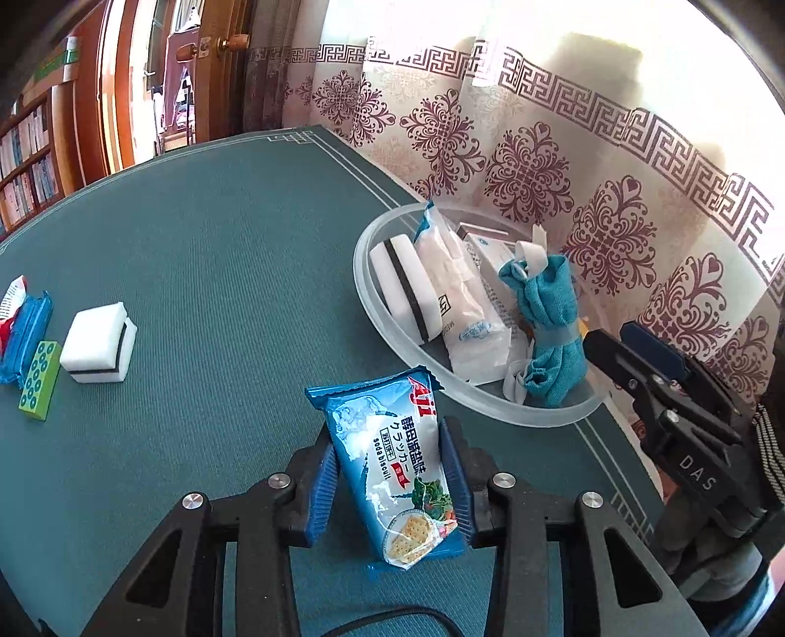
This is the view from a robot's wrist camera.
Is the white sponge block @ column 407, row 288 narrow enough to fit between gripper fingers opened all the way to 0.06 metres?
Yes
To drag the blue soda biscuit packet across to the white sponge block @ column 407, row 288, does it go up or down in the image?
up
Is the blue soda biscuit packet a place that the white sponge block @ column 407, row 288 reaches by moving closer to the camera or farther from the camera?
closer
